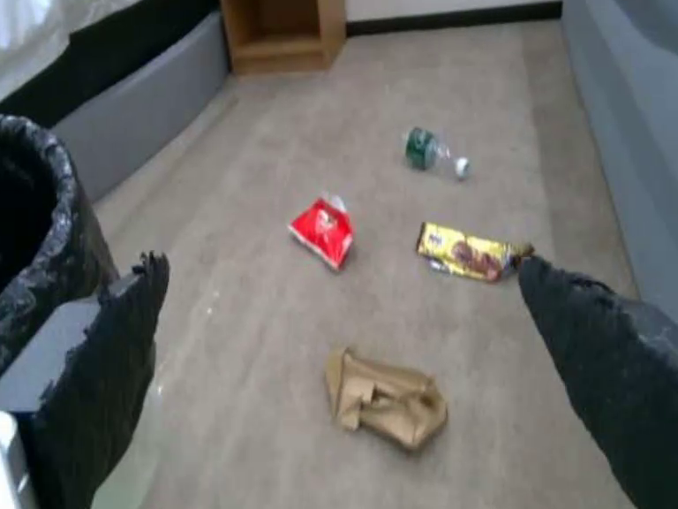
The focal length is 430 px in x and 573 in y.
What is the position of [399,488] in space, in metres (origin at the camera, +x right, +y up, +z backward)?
(0.076, -0.222, -0.543)

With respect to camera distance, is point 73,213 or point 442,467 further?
point 442,467

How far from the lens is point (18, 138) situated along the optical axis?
1.122 ft

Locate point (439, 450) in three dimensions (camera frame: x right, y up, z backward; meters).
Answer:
(0.132, -0.194, -0.571)

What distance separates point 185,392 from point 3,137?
1.366 feet

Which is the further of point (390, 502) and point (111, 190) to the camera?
point (111, 190)

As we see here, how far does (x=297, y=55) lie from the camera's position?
65.00 inches

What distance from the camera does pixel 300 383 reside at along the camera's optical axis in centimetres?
66.6

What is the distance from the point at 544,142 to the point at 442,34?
80.5 cm

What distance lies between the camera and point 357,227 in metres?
0.931

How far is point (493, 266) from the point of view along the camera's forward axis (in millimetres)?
781

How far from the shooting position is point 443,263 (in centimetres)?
80.9

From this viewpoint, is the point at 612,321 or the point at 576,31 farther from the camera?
the point at 576,31

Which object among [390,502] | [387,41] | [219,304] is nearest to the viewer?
[390,502]

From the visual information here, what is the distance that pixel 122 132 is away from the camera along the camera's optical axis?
1206 mm

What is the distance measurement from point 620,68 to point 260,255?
0.729 meters

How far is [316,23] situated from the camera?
179.5cm

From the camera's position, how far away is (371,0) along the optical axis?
1801 mm

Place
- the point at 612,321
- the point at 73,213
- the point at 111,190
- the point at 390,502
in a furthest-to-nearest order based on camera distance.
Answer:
the point at 111,190
the point at 390,502
the point at 73,213
the point at 612,321

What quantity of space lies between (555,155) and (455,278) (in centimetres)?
42.5

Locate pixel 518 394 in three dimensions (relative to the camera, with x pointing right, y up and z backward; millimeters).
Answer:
(252, -148, -615)

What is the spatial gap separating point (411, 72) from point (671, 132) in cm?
99.2

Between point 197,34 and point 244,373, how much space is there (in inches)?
45.32
